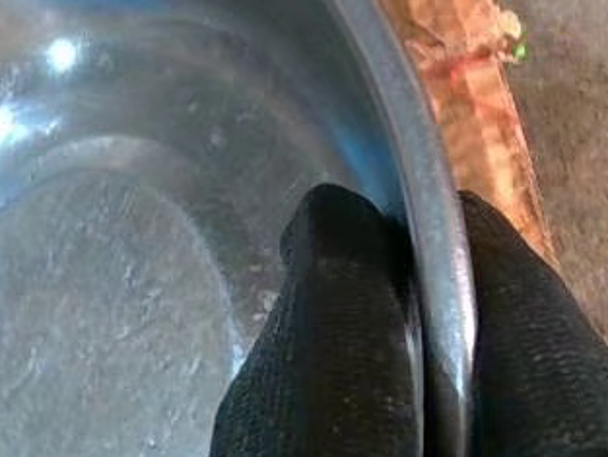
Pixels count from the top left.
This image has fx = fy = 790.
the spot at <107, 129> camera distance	15 cm
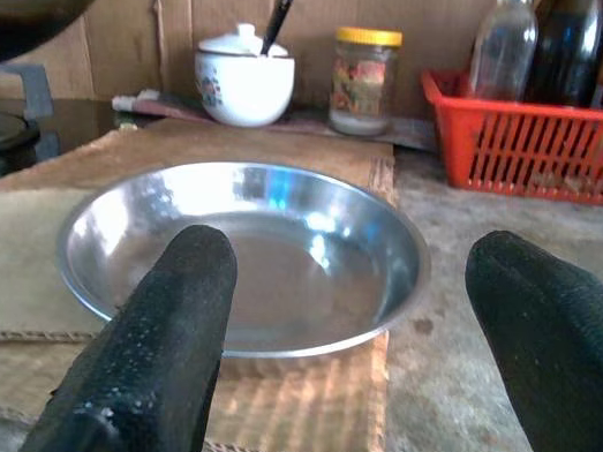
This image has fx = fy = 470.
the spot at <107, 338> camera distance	6 cm
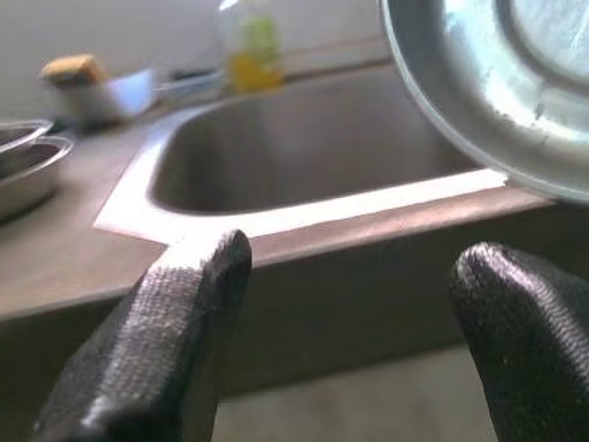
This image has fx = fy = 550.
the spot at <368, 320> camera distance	30 cm
